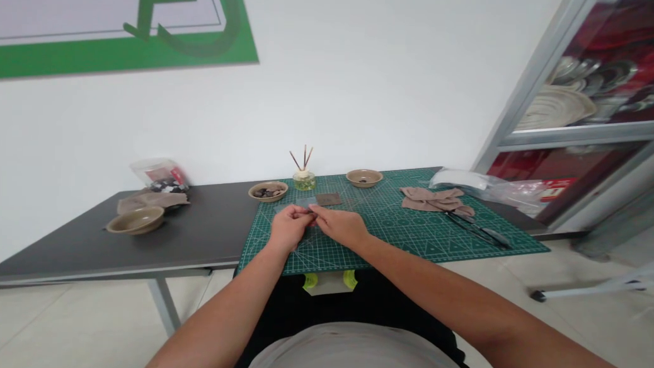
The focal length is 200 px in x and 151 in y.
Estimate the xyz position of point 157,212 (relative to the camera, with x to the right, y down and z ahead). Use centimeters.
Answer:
(-44.2, 9.7, 49.2)

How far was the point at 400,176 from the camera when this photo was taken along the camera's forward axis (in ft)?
2.276

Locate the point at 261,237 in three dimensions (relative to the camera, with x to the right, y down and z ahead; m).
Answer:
(-0.150, 0.163, 0.436)

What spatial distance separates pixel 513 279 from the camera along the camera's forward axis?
1010 mm

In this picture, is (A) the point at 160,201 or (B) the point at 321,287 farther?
(B) the point at 321,287

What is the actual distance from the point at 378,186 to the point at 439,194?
0.169 metres

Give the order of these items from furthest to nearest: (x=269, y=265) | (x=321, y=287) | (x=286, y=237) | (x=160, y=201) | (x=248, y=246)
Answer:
(x=321, y=287), (x=160, y=201), (x=248, y=246), (x=286, y=237), (x=269, y=265)

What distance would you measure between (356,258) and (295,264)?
0.118 meters

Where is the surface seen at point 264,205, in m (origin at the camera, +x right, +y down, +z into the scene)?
(-0.177, 0.083, 0.552)

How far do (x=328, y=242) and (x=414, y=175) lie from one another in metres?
0.456

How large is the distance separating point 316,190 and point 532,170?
5.816ft

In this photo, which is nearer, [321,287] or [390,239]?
[390,239]

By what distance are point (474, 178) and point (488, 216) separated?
17.0 cm

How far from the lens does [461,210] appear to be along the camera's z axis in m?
0.476

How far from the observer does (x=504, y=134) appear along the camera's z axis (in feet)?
2.195

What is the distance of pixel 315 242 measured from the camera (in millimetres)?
415

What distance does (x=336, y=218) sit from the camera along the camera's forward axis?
372mm

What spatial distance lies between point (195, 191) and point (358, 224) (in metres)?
0.621

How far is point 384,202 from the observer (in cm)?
54.1

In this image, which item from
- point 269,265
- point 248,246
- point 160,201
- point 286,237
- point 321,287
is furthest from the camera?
point 321,287

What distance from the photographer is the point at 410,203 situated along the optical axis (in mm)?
520

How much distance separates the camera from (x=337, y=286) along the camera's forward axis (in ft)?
3.184
